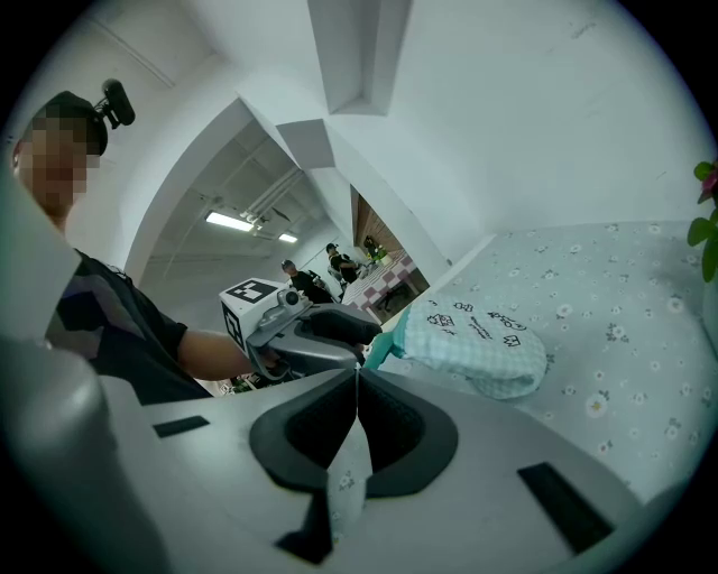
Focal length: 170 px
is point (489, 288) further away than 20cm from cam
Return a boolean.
true
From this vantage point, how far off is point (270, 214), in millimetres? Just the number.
3278
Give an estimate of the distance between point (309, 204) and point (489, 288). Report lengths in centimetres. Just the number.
466.5
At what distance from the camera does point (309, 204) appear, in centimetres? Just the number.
415.1
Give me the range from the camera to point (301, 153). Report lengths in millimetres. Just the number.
721
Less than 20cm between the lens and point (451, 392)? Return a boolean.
true
